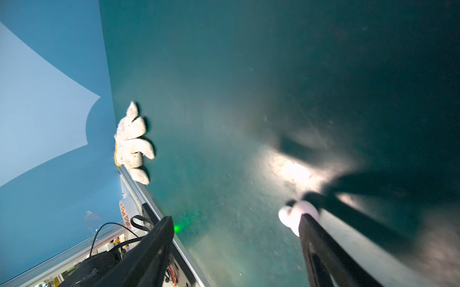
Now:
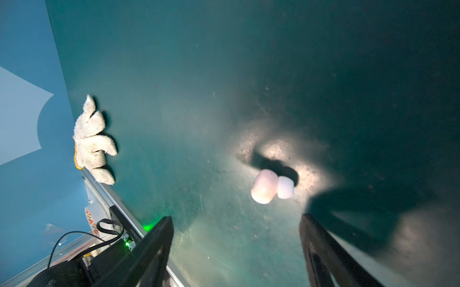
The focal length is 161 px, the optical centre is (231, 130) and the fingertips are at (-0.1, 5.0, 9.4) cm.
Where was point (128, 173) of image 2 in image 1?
[163, 177]
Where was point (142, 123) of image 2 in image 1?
[183, 134]
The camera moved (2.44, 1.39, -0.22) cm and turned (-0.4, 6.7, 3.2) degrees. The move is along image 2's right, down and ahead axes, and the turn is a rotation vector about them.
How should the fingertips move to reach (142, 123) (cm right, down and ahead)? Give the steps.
Same point in image 1: (183, 134)
Lens distortion: small
Without the rotation = (183, 134) rotated by (0.4, -6.7, -3.2) degrees = (162, 136)
Disparity in x = 162 - 142 = 20 px
Pixels from centre = 162 - 231 = -69 px
Depth = (focal length × move right - pixels from centre × move ahead) / disparity = (161 × 2.44 - (-69) × (-0.22)) / 20 = (392.84 - 15.18) / 20 = 377.66 / 20 = 18.9 cm
Right of the camera = (x - centre x) × depth / focal length = (142 - 231) × 18.9 / 161 = -10.4 cm
Down from the camera = (y - centre y) × depth / focal length = (123 - 130) × 18.9 / 161 = -0.8 cm
Offset = (right, down, depth) - fingertips = (-10.4, -0.8, 18.9) - (-0.1, 5.0, 9.4) = (-10.3, -5.8, 9.5) cm
Between the fingers? no
